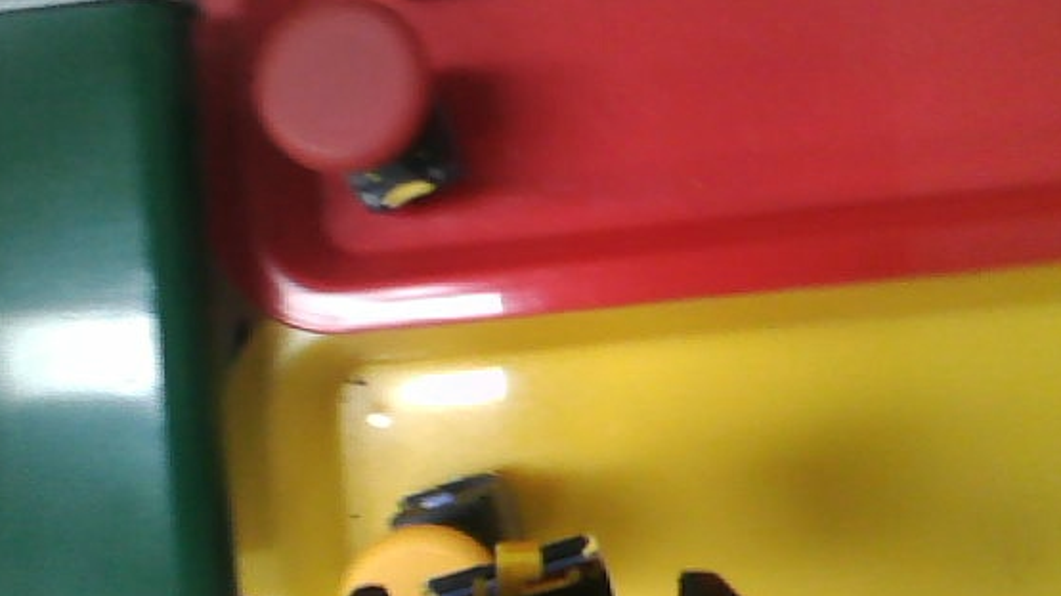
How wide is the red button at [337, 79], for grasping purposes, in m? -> about 0.040 m
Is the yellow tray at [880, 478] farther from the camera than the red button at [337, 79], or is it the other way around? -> the yellow tray
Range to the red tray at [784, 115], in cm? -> about 27.0 cm
